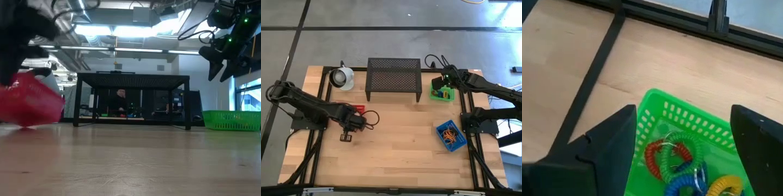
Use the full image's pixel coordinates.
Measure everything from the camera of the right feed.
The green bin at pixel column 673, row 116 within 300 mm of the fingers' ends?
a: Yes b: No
a
